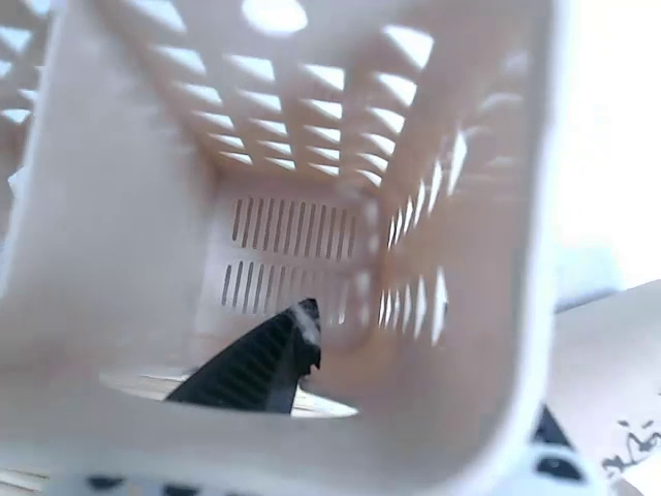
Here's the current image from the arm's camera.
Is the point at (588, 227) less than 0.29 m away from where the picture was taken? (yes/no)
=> yes
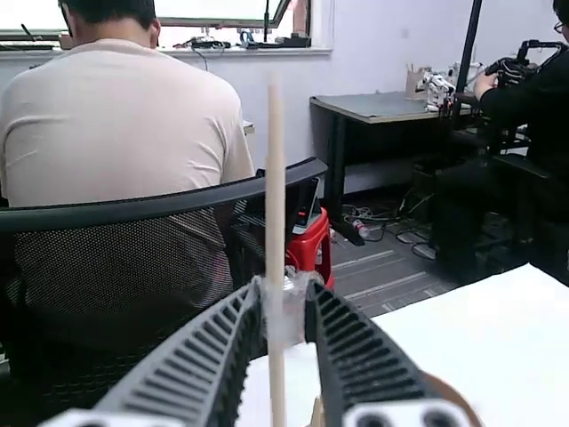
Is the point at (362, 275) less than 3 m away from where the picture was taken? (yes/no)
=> yes
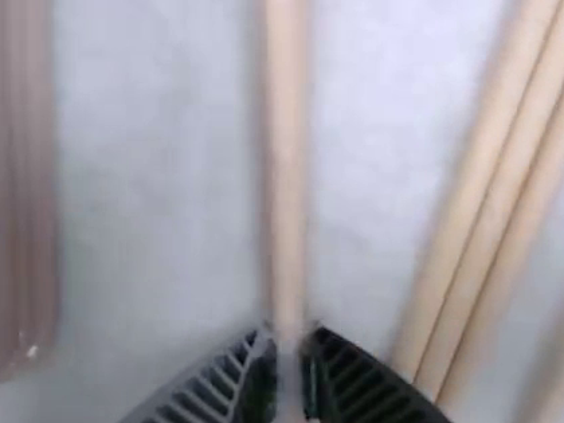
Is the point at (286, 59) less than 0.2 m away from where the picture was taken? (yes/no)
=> yes
